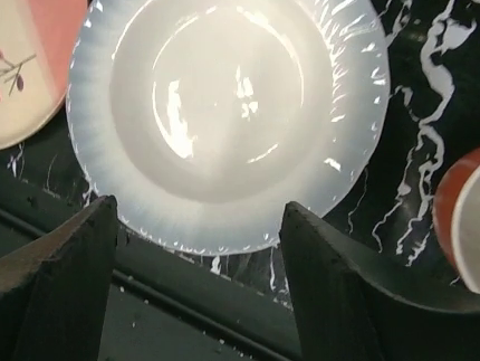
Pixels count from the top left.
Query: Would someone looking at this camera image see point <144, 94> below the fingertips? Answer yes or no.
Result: no
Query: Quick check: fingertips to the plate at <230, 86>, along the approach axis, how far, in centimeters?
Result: 13.8 cm
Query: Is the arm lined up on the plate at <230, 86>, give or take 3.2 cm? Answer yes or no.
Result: no
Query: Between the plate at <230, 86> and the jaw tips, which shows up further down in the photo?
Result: the jaw tips
